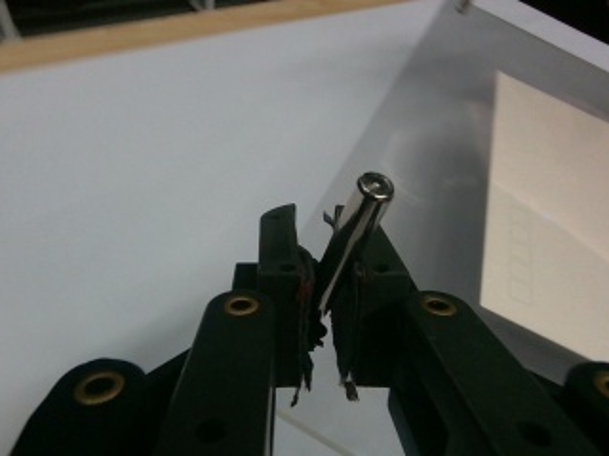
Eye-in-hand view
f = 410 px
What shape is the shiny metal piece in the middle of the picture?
It is a slim cylinder with a round end.
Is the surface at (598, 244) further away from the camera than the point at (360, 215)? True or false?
True.
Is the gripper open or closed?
Nearly closed, holding a metal piece
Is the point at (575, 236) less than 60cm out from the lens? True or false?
True.
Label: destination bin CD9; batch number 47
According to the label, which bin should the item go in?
The item should go in bin CD9.
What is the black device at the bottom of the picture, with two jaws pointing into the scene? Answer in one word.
Gripper
